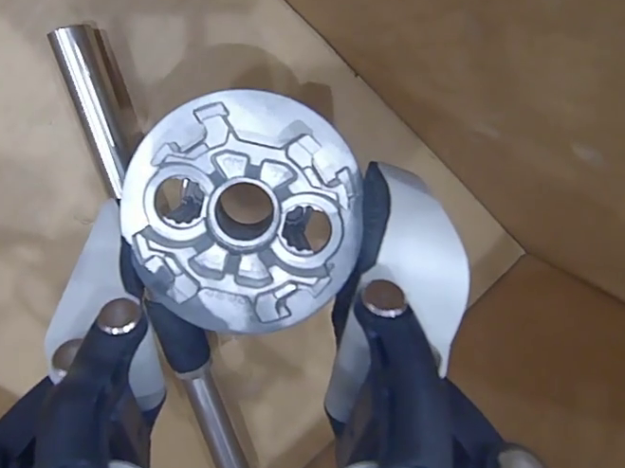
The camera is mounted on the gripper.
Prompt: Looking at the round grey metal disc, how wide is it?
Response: About 2.2 inches.

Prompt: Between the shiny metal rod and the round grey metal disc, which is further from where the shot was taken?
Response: The shiny metal rod.

